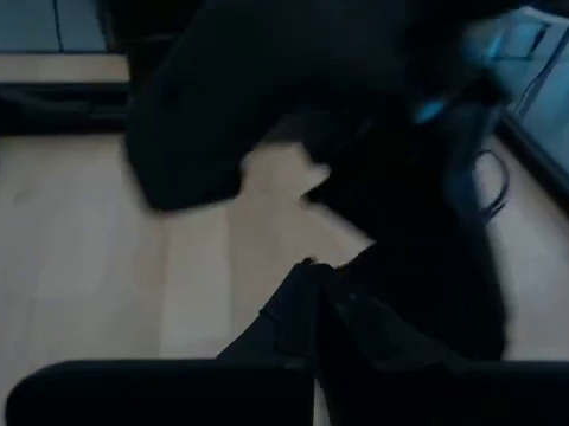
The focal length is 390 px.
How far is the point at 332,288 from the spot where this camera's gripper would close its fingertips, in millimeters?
22

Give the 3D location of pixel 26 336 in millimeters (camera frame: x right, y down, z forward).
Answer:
(-158, 76, 228)

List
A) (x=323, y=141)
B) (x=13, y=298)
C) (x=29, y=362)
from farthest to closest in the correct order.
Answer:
(x=13, y=298) → (x=29, y=362) → (x=323, y=141)

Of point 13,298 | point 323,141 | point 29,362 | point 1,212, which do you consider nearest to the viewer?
point 323,141

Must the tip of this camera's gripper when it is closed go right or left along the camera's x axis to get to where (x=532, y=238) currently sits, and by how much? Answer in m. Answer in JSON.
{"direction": "right", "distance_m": 0.200}

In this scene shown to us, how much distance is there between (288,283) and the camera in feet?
0.30

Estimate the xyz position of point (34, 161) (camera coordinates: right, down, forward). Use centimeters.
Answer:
(-22.7, -4.7, 34.2)

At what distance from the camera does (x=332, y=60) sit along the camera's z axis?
6.6cm

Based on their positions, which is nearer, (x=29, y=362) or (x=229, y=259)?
(x=29, y=362)

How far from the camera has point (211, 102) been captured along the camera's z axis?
74 millimetres

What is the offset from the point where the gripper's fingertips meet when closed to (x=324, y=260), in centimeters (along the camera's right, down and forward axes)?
(2.2, 1.7, 18.1)

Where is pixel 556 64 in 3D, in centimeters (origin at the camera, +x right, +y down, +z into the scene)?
(176.8, -96.8, 253.3)

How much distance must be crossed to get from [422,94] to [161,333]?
0.667 ft

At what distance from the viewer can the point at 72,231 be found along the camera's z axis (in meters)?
0.29

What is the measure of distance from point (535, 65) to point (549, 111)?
1.973 feet

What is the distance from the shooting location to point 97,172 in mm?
339

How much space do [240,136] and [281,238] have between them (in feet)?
0.75

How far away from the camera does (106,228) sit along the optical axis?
0.962 feet

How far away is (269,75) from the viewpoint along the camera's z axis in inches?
2.62

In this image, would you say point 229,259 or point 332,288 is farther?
point 229,259

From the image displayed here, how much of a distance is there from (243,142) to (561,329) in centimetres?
28.8

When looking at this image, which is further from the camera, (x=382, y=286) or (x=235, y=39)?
(x=382, y=286)

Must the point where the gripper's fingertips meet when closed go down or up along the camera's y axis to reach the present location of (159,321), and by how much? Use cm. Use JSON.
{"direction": "down", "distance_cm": 5.0}

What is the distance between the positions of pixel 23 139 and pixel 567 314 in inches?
19.04

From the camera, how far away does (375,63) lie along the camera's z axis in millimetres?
74

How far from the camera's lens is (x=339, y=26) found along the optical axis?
0.226ft

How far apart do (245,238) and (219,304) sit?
61 millimetres
